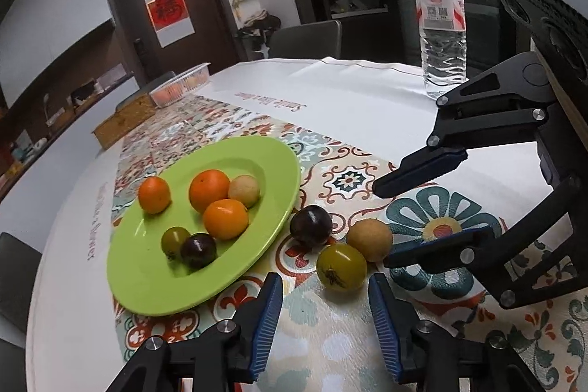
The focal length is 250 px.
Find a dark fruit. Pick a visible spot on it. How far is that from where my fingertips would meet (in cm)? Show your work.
Where the fingertips would meet: pixel (324, 280), depth: about 13.1 cm
Dark fruit: pixel (311, 227), depth: about 16.3 cm
Ahead = object depth - fingertip depth = 16.3 - 13.1 = 3.2 cm
Right of the fingertips: about -0.9 cm
Down from the fingertips: about -2.7 cm
Straight-line distance = sqrt(ahead^2 + right^2 + down^2) = sqrt(3.2^2 + (-0.9)^2 + (-2.7)^2) = 4.3 cm
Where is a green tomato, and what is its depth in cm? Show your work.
Location: (340, 263)
Edges: (316, 267), (366, 267)
Size in pixels = 366 - 316 = 50 px
Physical size: about 2.8 cm
Depth = focal length * physical size / size in pixels = 250 * 2.8 / 50 = 14.0 cm
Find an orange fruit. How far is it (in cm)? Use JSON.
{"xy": [210, 185], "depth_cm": 19.8}
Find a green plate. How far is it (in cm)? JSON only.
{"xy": [149, 285], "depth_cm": 16.2}
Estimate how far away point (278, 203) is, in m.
0.19
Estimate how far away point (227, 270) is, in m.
0.15
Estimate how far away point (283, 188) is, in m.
0.20
